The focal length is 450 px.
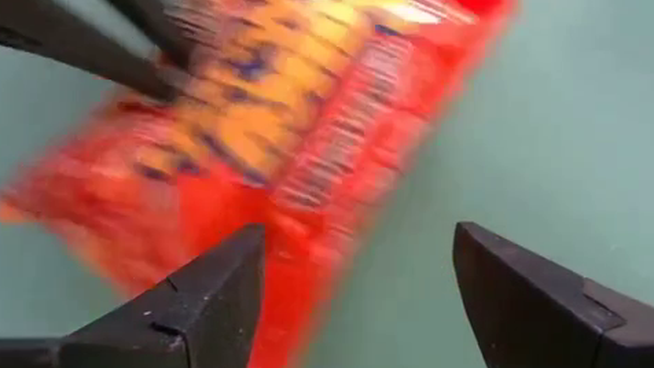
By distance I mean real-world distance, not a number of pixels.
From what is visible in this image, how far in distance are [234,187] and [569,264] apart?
0.11m

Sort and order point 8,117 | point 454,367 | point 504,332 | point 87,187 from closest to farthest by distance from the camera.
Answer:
point 504,332, point 454,367, point 87,187, point 8,117

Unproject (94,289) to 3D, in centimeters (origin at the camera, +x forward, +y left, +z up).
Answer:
(16.1, 8.3, -3.8)

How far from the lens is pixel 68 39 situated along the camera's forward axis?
14.1 cm

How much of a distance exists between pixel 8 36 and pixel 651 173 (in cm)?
20.2

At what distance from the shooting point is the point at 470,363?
134mm

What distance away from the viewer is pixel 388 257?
5.78 inches

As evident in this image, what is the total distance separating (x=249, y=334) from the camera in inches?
3.62

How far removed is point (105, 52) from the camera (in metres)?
0.15

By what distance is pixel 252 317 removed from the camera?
94mm

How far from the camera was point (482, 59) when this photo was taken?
6.33 inches

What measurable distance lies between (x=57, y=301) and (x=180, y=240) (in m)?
0.06

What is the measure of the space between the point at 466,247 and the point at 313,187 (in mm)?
56

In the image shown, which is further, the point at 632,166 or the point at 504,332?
the point at 632,166

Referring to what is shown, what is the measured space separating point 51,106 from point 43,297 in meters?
0.08

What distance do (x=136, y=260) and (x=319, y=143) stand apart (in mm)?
74

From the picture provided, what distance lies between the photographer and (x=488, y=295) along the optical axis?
0.292 feet

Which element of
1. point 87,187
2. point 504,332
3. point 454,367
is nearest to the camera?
point 504,332

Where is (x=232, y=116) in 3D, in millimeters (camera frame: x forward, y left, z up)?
(147, 31, 22)

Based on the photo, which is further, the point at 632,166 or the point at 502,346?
the point at 632,166

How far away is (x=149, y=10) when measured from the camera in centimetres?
15.7

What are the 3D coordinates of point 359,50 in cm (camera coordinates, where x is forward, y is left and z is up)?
(13.9, -1.0, 4.2)

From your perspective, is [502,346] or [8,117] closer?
[502,346]
